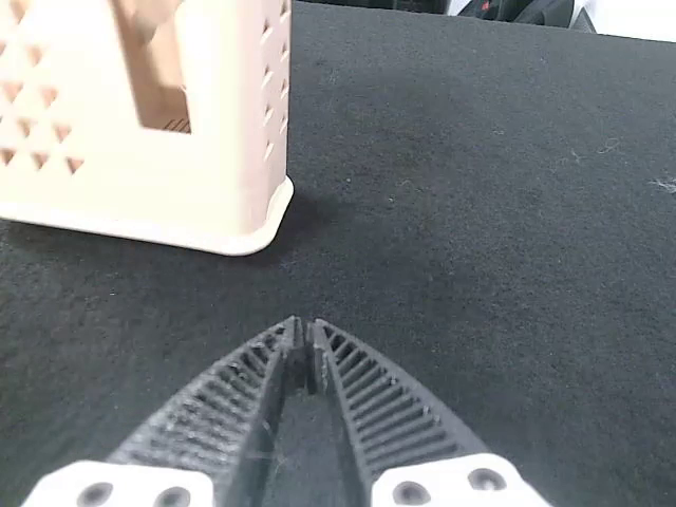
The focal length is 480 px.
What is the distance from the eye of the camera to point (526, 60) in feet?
1.047

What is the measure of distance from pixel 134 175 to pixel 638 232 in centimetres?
23.6

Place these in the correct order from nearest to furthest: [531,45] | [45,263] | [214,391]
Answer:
[214,391]
[45,263]
[531,45]

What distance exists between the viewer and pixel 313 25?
336 mm

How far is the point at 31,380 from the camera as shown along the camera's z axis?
191 millimetres

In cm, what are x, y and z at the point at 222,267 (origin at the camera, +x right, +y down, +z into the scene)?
(-5.0, 1.0, 22.1)

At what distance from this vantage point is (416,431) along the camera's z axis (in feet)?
0.304

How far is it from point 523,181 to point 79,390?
23.1 cm

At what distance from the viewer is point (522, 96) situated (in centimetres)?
29.7

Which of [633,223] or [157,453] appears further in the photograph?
[633,223]

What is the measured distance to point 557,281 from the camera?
0.723 feet

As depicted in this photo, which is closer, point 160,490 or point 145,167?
point 160,490

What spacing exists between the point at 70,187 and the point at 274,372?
0.481 feet

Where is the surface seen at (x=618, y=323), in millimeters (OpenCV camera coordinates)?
(124, 33, 209)

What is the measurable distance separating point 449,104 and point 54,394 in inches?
9.94

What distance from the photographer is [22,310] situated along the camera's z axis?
0.208m

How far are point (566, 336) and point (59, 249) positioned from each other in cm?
23.2

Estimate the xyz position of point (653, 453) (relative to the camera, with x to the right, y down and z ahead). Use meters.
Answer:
(0.121, 0.078, 0.179)

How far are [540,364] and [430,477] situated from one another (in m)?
0.139

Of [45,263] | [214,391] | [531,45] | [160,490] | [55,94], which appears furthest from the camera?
[531,45]

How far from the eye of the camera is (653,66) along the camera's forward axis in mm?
322

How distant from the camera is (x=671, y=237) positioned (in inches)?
9.30

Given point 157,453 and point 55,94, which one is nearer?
point 157,453
